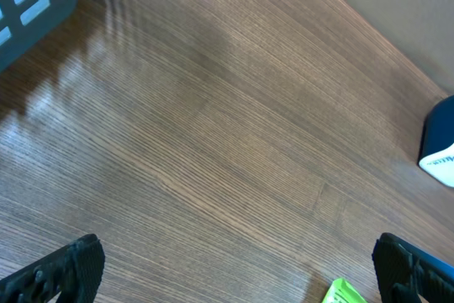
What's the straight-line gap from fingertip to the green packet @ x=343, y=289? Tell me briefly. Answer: Around 0.230 m, I'd say.
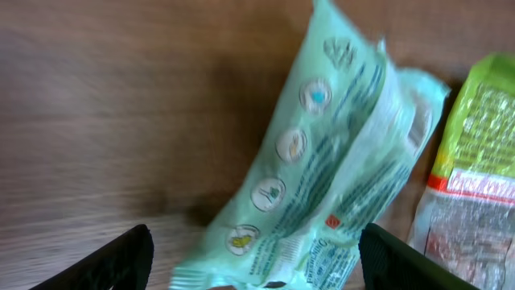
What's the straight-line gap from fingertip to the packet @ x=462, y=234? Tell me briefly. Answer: Around 0.126 m, I'd say.
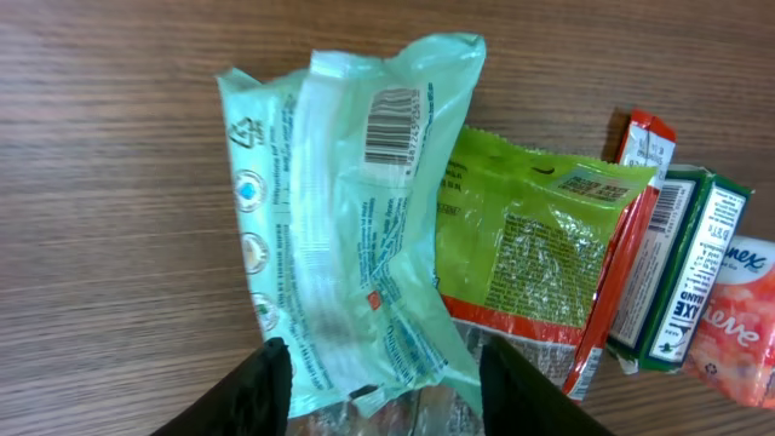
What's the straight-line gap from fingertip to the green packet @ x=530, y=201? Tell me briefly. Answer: Around 0.094 m, I'd say.
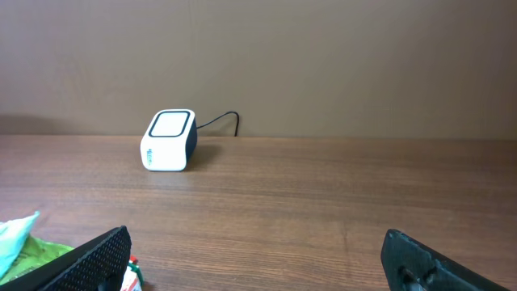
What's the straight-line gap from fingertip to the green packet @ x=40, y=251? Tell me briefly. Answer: Around 0.344 m, I'd say.
